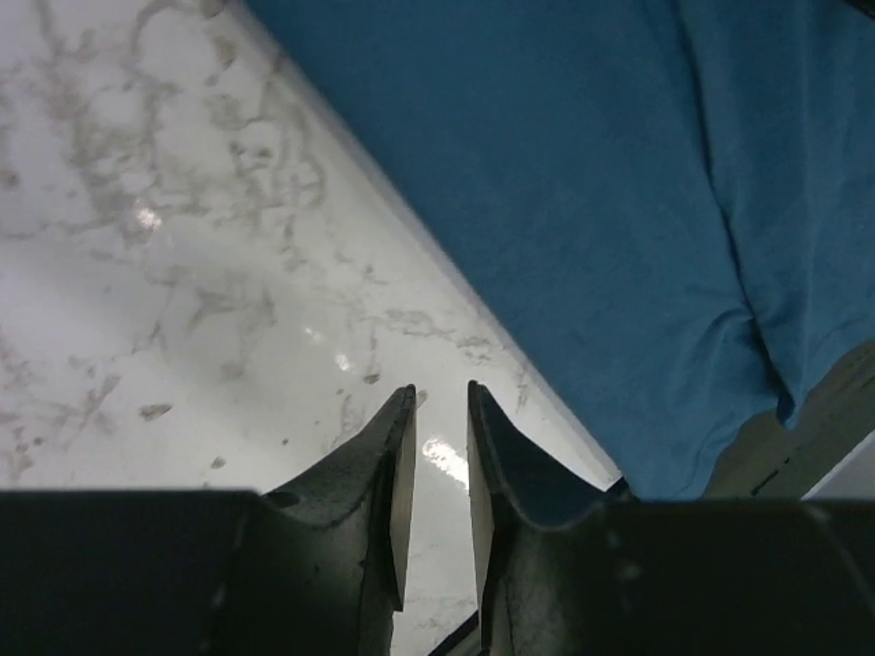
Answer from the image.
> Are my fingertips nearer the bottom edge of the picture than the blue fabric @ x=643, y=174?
yes
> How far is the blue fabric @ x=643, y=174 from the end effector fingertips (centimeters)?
14.3 centimeters
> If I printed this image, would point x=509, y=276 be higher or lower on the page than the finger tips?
higher
